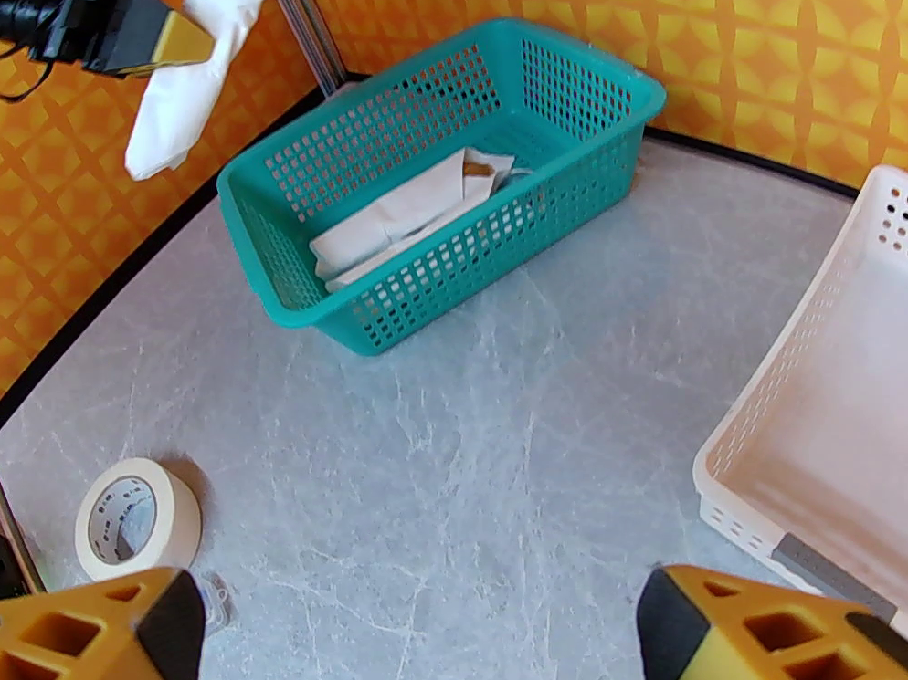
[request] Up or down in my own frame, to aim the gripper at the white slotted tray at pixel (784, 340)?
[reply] down
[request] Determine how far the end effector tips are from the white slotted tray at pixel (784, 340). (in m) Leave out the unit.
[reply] 0.291
